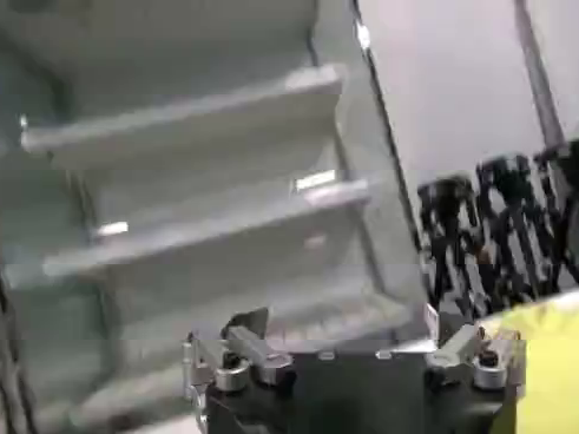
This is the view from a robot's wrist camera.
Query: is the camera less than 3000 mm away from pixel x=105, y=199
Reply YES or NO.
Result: YES
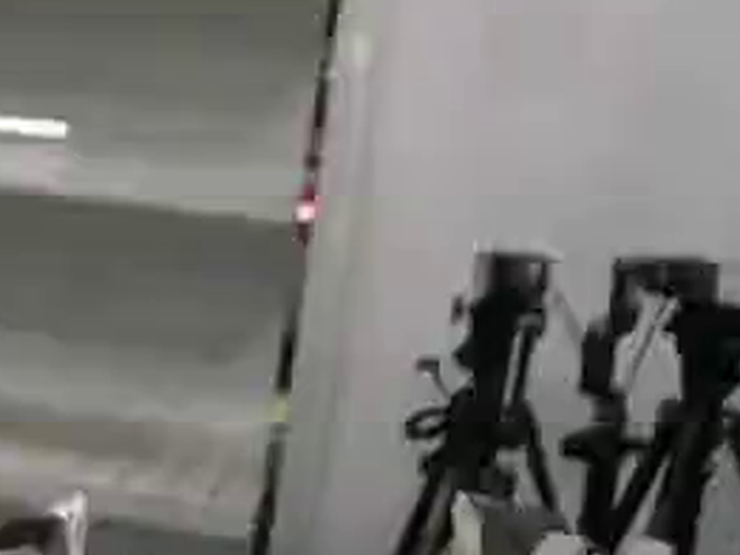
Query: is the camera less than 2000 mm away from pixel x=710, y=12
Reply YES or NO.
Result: YES
